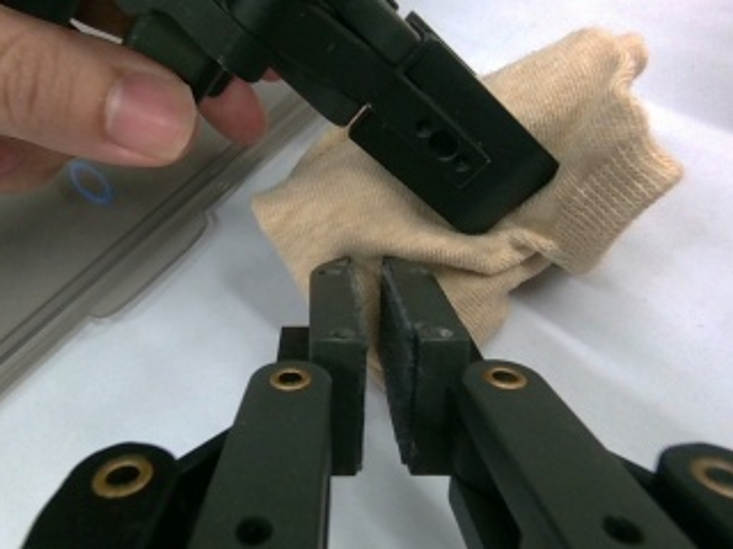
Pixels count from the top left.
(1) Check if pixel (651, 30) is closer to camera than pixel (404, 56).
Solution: Nope
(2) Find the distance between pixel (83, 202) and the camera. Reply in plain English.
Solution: The camera is separated from pixel (83, 202) by 0.157 meters.
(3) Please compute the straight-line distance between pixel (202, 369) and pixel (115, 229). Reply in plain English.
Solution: As the crow flies, pixel (202, 369) to pixel (115, 229) is 0.058 meters.
